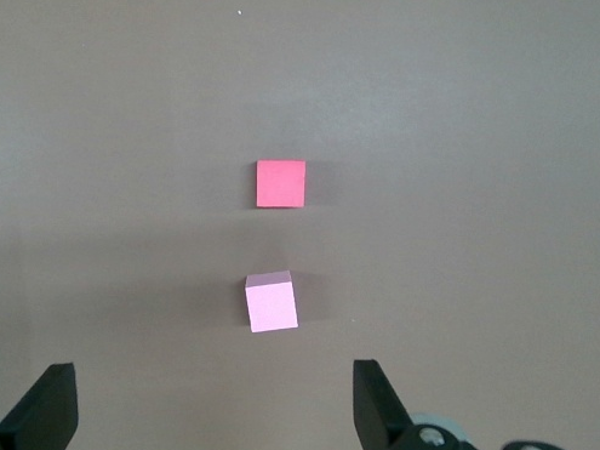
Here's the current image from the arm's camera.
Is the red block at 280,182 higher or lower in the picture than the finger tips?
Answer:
higher
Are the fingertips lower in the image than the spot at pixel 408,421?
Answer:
no
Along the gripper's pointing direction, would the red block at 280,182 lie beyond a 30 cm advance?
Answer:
yes
